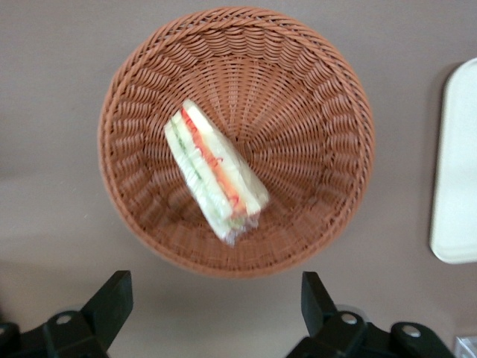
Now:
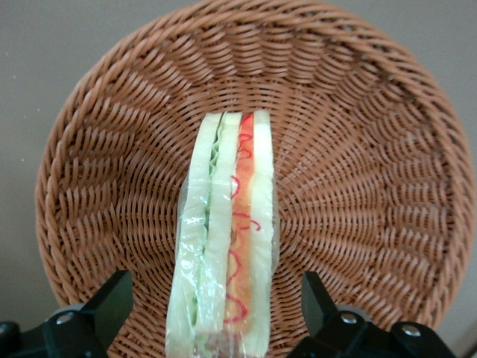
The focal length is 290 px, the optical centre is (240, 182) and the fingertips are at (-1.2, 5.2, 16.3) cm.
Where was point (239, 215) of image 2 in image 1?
[210, 161]
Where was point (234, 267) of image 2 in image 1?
[223, 185]
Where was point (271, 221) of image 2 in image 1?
[225, 151]
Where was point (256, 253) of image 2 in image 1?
[228, 172]
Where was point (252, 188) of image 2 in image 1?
[207, 144]
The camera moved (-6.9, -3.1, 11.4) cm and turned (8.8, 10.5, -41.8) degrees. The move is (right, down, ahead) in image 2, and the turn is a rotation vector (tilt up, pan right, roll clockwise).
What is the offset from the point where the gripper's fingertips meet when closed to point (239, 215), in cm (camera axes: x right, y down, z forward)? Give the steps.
Match in image 1: (210, 161)
Lens distortion: small
Without the rotation = (210, 161) rotated by (-8.8, -10.5, 41.8) degrees = (166, 168)
Shift in x = 166 − 239 = -73 px
Pixels from centre = 166 − 240 = -74 px
Depth = (focal length × move right − pixels from centre × move ahead) ÷ shift = (290 × (-6.9) − (-74) × 11.4) ÷ (-73) = (-2001 − (-843.6)) ÷ (-73) = -1157.4 ÷ (-73) = 15.9 cm
Right of the camera = (x − centre x) × depth ÷ focal length = (239 − 240) × 15.9 ÷ 290 = -0.1 cm
Down from the camera = (y − centre y) × depth ÷ focal length = (215 − 182) × 15.9 ÷ 290 = 1.8 cm
Offset = (right, down, depth) − fingertips = (-0.1, 1.8, 15.9) − (-1.2, 5.2, 16.3) = (1.1, -3.4, -0.4) cm
If I closed now, would that point be between the fingertips? no
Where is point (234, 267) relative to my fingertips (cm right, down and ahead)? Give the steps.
Match in image 1: (223, 185)
Lens distortion: small
Without the rotation = (223, 185) rotated by (-8.8, -10.5, 41.8) degrees = (159, 195)
Shift in x = 159 − 234 = -75 px
Pixels from centre = 159 − 240 = -81 px
Depth = (focal length × move right − pixels from centre × move ahead) ÷ shift = (290 × (-6.9) − (-81) × 11.4) ÷ (-75) = (-2001 − (-923.4)) ÷ (-75) = -1077.6 ÷ (-75) = 14.4 cm
Right of the camera = (x − centre x) × depth ÷ focal length = (234 − 240) × 14.4 ÷ 290 = -0.3 cm
Down from the camera = (y − centre y) × depth ÷ focal length = (267 − 182) × 14.4 ÷ 290 = 4.2 cm
Offset = (right, down, depth) − fingertips = (-0.3, 4.2, 14.4) − (-1.2, 5.2, 16.3) = (0.9, -1.0, -1.9) cm
If I closed now, would that point be between the fingertips? maybe
